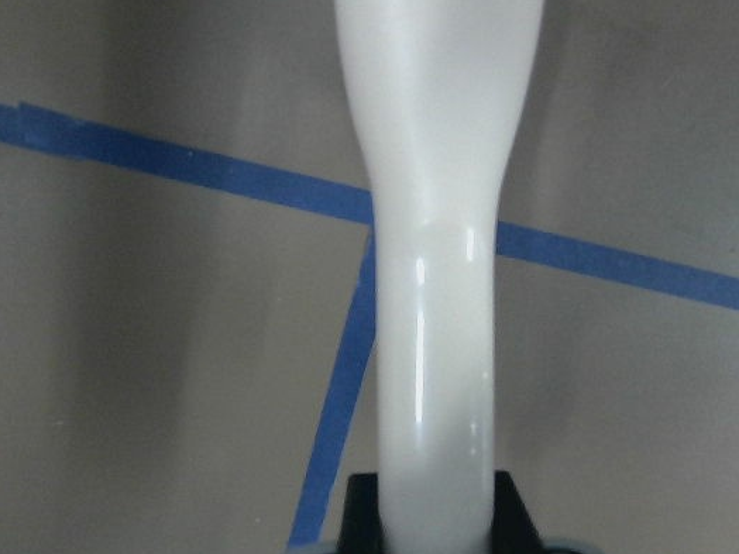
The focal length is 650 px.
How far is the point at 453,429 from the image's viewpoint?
0.416 ft

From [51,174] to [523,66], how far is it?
12.7 cm

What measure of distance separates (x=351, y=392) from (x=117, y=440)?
0.244 ft

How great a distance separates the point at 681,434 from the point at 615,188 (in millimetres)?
91

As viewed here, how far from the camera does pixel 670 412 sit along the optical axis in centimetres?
21.3

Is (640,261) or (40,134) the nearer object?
(40,134)

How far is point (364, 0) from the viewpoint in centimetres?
12.1

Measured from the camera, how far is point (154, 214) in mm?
182

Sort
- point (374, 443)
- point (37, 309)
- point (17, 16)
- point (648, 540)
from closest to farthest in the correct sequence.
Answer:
point (17, 16) < point (37, 309) < point (374, 443) < point (648, 540)

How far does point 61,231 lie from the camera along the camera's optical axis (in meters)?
0.182

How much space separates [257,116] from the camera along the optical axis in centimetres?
17.4

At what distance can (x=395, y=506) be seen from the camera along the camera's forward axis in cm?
13.1

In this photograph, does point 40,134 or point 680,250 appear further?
point 680,250

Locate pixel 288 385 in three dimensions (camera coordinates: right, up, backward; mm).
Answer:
(-25, -33, -202)

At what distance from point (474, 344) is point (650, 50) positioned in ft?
0.339

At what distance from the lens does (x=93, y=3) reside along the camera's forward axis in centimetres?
16.3

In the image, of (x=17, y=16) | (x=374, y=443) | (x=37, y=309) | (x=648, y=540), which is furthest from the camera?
(x=648, y=540)

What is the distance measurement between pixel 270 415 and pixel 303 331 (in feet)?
0.100

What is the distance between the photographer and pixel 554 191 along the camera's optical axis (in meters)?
0.185

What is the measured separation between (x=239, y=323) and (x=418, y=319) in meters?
0.083

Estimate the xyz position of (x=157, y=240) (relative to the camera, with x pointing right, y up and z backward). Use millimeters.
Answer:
(-59, 10, -184)

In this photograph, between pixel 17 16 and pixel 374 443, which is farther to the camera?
pixel 374 443

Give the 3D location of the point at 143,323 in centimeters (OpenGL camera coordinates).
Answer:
(-6.6, -1.4, -19.3)
